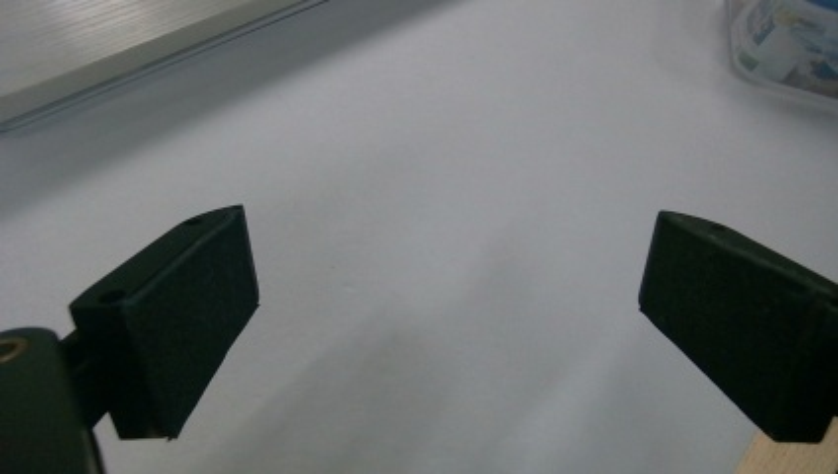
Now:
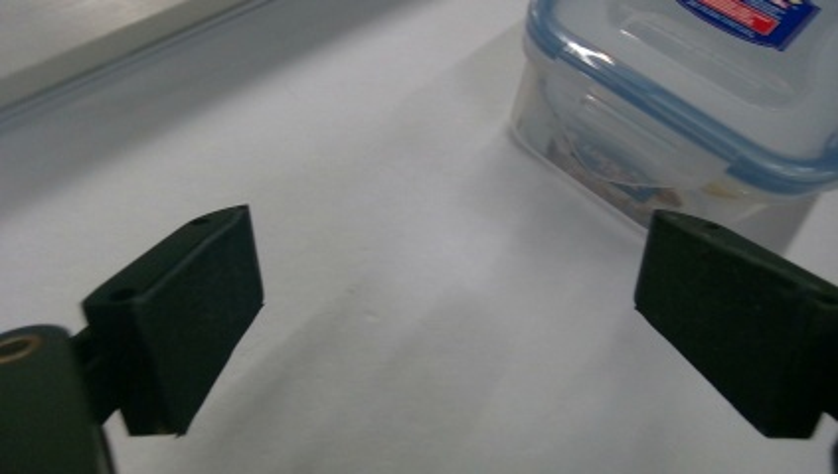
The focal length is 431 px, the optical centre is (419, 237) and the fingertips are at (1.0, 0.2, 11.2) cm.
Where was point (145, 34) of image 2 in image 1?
[157, 51]
